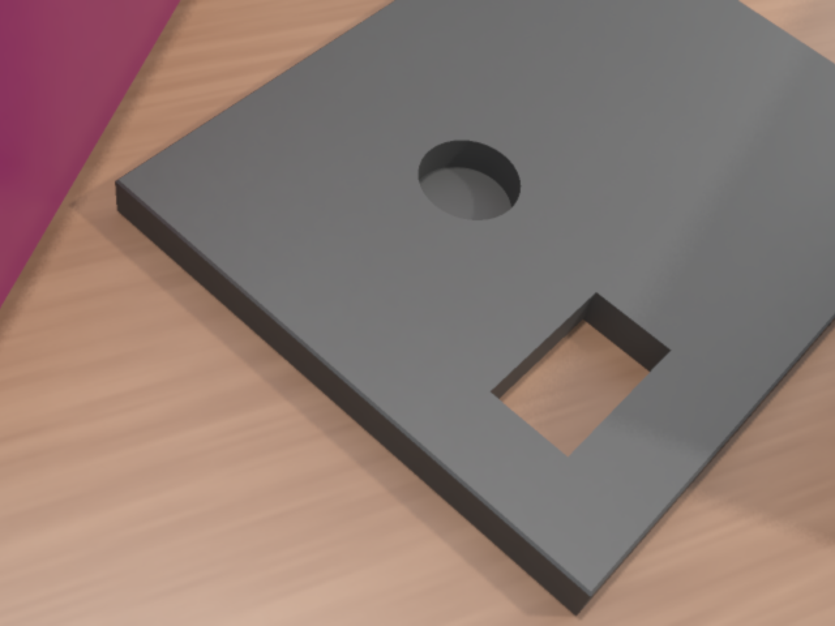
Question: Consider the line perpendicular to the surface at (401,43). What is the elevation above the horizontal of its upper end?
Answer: ~90°

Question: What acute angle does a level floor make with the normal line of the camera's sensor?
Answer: ~54°

